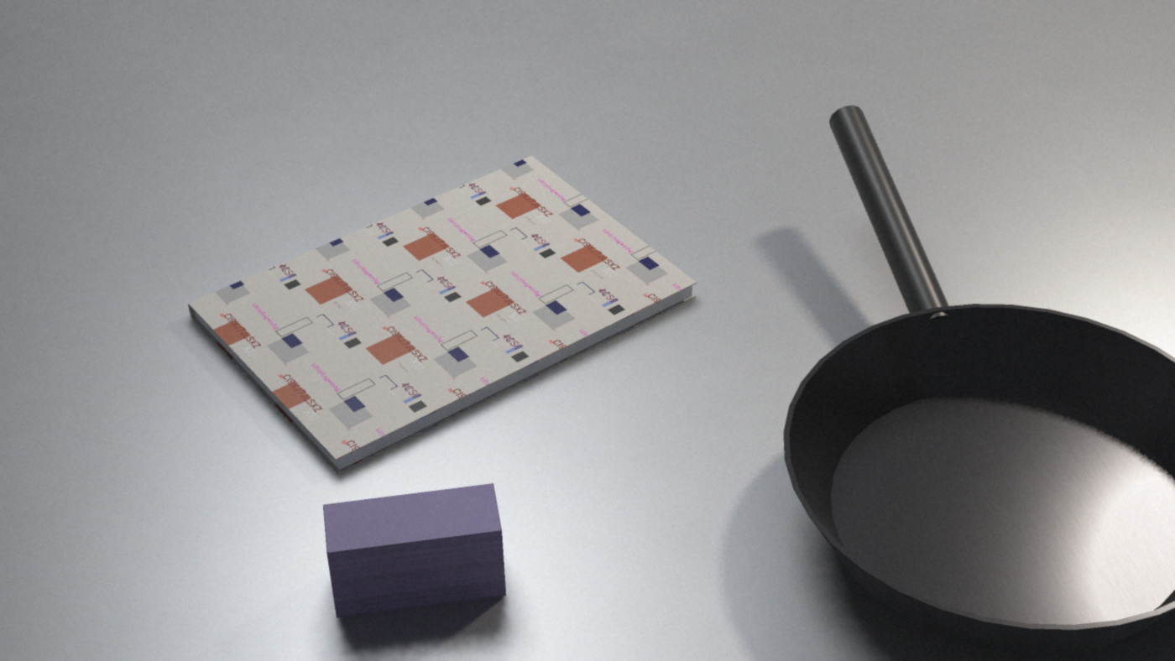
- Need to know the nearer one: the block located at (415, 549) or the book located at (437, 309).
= block
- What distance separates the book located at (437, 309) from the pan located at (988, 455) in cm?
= 33
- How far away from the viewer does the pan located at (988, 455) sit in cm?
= 102
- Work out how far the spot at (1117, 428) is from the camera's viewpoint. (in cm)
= 104
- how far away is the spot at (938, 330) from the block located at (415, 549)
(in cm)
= 33
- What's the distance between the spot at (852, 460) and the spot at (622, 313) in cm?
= 17
